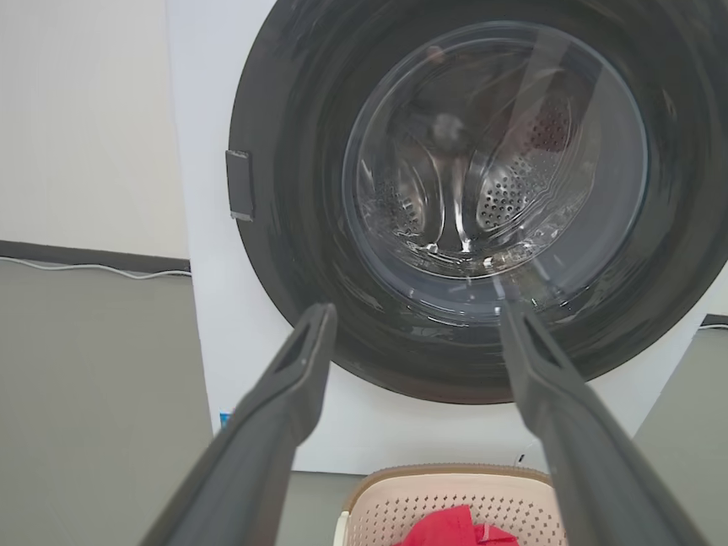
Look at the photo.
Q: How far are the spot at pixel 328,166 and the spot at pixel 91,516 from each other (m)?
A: 0.560m
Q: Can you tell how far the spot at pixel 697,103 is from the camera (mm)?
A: 300mm
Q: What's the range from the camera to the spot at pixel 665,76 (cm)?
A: 29.9cm
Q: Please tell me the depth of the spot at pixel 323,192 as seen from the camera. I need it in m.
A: 0.404m
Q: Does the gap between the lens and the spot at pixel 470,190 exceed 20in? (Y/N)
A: N
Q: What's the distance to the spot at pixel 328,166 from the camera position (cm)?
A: 39.2cm
